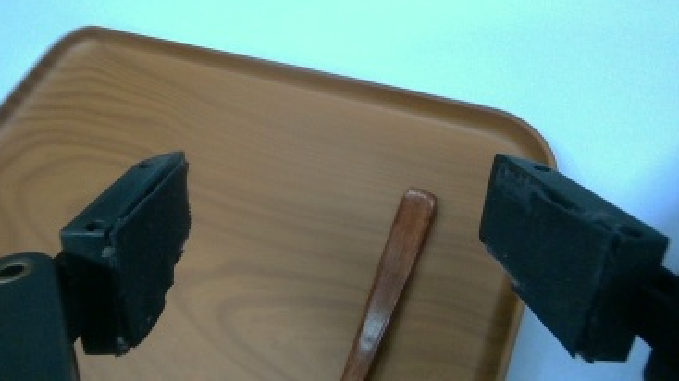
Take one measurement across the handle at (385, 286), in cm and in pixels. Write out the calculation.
Actual span ≈ 1.3 cm
Opposite edges: (375, 283), (403, 292)
Span in the image = √((403 − 375)² + (292 − 283)²) = 29 px
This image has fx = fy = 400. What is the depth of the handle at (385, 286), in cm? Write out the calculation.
Depth = focal length × actual span / span in the image = 400 × 1.3 / 29 = 17.9 cm
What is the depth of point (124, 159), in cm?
26.9
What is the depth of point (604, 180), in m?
0.181
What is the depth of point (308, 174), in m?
0.223
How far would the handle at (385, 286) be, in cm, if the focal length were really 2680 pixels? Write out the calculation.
Depth = focal length × actual span / span in the image = 2680 × 1.3 / 29 = 120.1 cm
